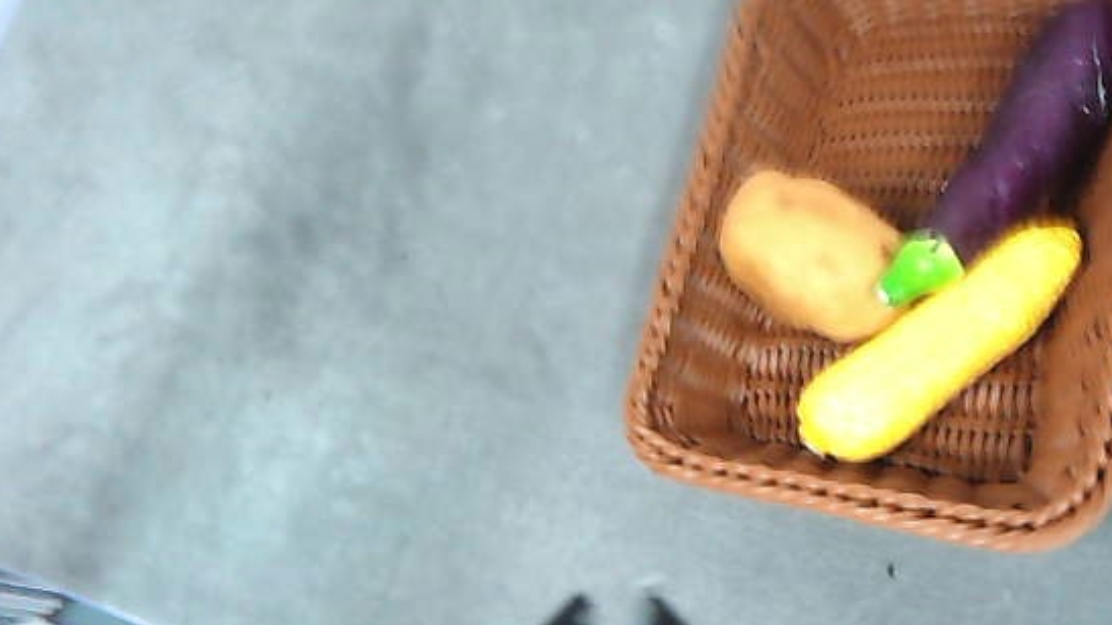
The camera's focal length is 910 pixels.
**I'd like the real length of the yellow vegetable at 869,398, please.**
13.1 centimeters

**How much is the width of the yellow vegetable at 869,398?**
3.6 centimeters

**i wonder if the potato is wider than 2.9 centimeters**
Yes

